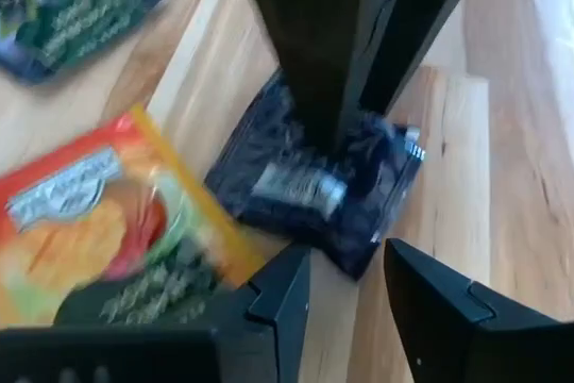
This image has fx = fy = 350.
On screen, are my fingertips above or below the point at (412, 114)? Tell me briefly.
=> In the picture, the fingertips are below the point at (412, 114).
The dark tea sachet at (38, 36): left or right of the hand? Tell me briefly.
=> left
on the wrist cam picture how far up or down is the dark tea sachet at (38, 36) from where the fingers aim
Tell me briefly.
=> About 2.6 inches up.
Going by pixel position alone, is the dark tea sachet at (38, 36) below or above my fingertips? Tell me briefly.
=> The dark tea sachet at (38, 36) appears above the fingertips in the photo.
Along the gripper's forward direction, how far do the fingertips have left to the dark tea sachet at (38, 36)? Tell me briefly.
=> 1.7 inches along the approach axis.
